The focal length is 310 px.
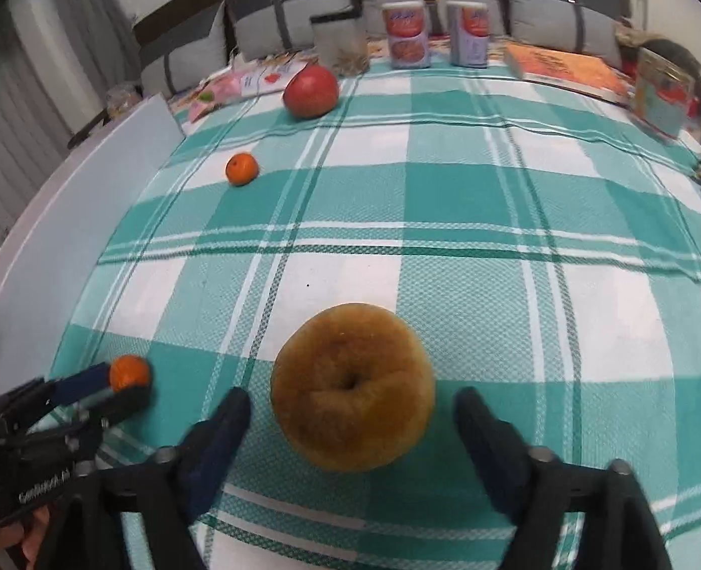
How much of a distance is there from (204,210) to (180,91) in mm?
1406

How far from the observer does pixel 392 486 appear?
0.11 metres

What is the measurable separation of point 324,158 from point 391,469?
252 mm

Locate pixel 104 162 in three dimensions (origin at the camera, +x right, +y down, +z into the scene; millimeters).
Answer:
(-309, -163, 275)

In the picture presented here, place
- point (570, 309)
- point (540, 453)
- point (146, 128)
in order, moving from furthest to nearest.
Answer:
point (146, 128), point (570, 309), point (540, 453)

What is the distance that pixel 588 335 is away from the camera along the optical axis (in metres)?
0.13

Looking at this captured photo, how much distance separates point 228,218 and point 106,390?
6.91 inches

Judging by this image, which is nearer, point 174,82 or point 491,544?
point 491,544

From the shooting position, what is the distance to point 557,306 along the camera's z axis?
0.14m

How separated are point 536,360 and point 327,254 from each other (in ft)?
0.46

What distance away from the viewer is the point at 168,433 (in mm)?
147

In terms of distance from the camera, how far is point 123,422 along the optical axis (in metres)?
0.15

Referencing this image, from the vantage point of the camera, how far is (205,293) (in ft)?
0.66

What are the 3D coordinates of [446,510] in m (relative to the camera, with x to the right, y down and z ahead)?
(0.042, 0.096, 0.102)

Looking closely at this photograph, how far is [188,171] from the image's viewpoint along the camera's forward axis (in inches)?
13.19

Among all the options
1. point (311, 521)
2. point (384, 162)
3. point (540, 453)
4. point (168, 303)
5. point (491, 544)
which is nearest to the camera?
point (540, 453)

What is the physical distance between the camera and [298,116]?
328 mm

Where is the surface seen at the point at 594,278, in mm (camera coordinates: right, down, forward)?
(151, -7, 148)

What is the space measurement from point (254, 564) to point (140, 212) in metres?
0.38

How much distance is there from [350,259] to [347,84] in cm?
34.4

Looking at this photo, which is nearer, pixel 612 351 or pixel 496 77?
pixel 612 351

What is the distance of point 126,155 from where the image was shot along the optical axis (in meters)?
0.31

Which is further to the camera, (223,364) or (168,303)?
(168,303)
